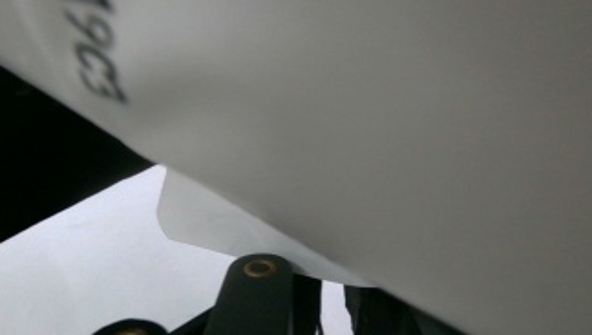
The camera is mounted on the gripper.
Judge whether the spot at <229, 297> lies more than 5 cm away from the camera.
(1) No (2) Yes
(2)
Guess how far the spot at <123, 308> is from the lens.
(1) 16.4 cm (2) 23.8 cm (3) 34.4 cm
(2)
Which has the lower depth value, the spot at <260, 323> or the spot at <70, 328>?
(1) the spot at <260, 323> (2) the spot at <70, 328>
(1)
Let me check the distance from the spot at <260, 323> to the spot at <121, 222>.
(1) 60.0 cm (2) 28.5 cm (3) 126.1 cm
(2)
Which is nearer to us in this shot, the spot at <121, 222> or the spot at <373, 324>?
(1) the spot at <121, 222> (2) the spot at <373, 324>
(2)
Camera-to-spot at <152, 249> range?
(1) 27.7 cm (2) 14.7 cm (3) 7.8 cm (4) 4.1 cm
(1)
